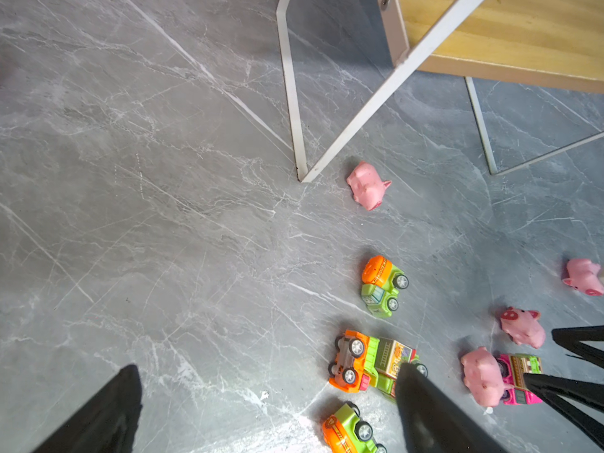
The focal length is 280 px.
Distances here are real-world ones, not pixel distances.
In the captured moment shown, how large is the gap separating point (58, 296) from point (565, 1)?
1.408 feet

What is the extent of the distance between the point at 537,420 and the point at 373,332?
0.730 feet

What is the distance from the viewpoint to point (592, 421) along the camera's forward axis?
23.4cm

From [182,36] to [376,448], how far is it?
402 mm

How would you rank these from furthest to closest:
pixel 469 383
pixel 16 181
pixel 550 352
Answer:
pixel 550 352
pixel 469 383
pixel 16 181

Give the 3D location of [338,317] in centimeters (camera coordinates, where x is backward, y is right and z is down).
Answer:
(-28.2, 3.3, 8.3)

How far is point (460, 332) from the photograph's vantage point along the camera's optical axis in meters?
0.34

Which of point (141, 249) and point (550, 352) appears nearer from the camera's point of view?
point (141, 249)

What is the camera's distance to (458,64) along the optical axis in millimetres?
171

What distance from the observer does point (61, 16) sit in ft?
0.78

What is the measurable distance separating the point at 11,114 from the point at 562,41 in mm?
419

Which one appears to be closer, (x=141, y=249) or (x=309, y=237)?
(x=141, y=249)

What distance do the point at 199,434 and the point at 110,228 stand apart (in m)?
0.17

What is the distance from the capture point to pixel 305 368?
0.26 meters

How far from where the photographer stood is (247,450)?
0.23 metres

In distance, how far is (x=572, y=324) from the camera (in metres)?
0.41

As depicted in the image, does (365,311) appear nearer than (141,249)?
No

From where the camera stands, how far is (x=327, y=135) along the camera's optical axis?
0.32m

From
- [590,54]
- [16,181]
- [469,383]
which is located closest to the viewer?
[16,181]

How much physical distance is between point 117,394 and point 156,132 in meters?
0.23

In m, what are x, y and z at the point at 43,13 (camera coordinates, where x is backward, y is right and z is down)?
(-0.231, -0.239, -0.185)

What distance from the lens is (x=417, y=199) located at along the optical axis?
1.162 feet

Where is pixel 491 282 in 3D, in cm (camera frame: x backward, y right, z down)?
(-36.9, 22.4, 6.2)
